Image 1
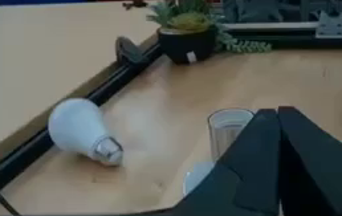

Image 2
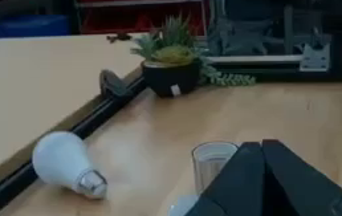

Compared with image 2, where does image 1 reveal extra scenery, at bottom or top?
bottom

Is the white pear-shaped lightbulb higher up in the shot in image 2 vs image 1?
no

